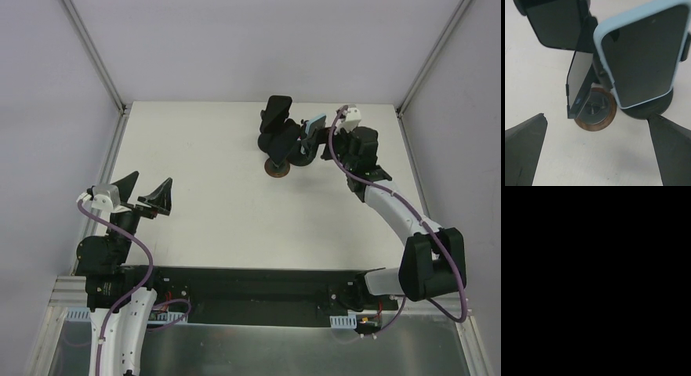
**Which direction, left or right, aligns the end effector with the light blue case located at (645, 50)?**
right

**Is the black phone located at (578, 83) sitting left or right of the fingertips?**
left

